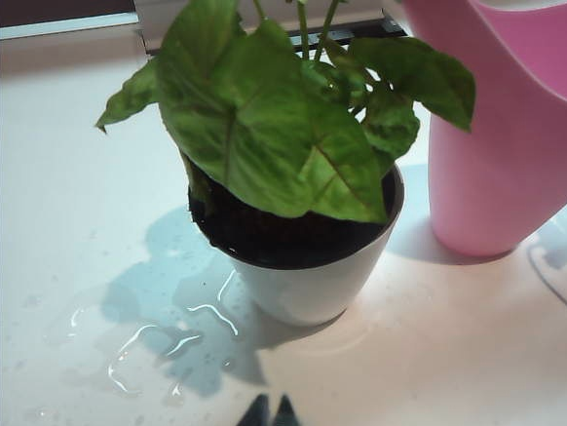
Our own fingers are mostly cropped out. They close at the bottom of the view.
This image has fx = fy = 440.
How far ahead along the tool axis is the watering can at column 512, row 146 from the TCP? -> 215 millimetres.
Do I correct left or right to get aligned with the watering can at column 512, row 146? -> Right.
